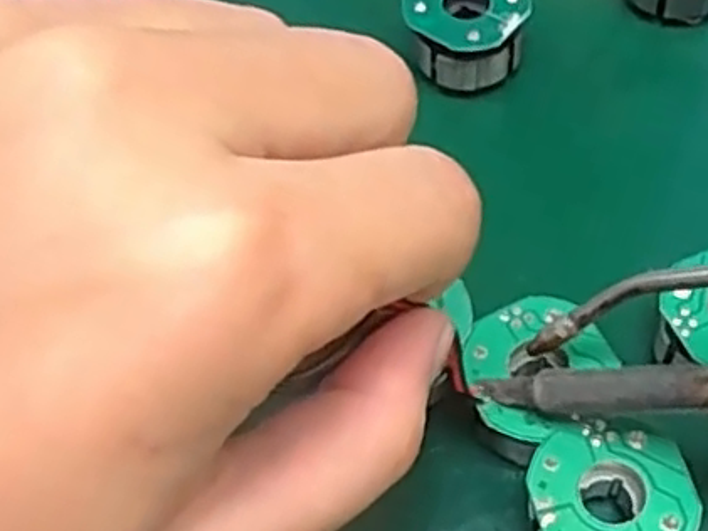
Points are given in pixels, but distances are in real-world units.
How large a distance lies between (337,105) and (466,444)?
103 millimetres

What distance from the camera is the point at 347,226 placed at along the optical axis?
0.325 ft

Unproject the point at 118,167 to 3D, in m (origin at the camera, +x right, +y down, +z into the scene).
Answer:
(-0.021, -0.009, 0.090)

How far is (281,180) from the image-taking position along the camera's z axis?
0.318 ft

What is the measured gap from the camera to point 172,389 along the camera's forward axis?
0.09m

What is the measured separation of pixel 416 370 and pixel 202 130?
51 millimetres

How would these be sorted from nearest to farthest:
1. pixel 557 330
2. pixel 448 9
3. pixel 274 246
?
1. pixel 274 246
2. pixel 557 330
3. pixel 448 9

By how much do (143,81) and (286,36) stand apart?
0.02 m

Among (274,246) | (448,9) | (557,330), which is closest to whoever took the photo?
(274,246)

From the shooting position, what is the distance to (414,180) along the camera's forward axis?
112 mm

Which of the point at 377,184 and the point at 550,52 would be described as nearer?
the point at 377,184

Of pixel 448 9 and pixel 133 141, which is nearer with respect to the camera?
pixel 133 141

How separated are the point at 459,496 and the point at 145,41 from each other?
0.408ft

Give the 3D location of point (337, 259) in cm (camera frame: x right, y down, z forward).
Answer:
(-0.2, -0.1, 9.7)

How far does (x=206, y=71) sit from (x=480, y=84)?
0.527ft

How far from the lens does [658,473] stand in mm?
169

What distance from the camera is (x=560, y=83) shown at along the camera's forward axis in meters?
0.26

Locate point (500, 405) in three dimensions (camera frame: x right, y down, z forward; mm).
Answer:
(29, 27, 181)

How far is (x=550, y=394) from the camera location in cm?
16.8

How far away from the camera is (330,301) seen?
3.84 inches

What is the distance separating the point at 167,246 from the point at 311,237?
0.048ft

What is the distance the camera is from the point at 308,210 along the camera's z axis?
0.10 meters
